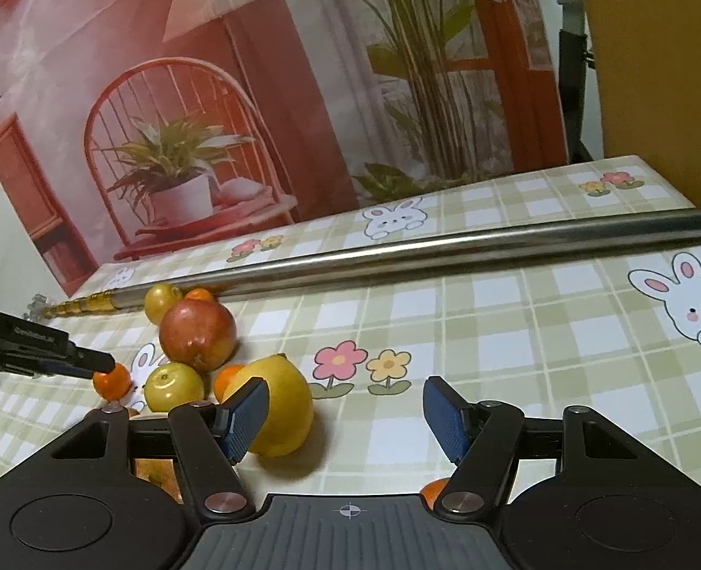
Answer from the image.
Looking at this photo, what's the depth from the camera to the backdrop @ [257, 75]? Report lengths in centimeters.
It's 59.4 cm away.

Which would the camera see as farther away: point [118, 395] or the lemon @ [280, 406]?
I'd go with point [118, 395].

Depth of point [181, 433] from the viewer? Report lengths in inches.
It's about 3.2 in away.

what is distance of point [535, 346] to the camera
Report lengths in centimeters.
Approximately 24.1 cm.

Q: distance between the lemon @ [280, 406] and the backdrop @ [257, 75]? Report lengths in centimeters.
~57.4 cm

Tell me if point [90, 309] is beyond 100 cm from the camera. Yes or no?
no

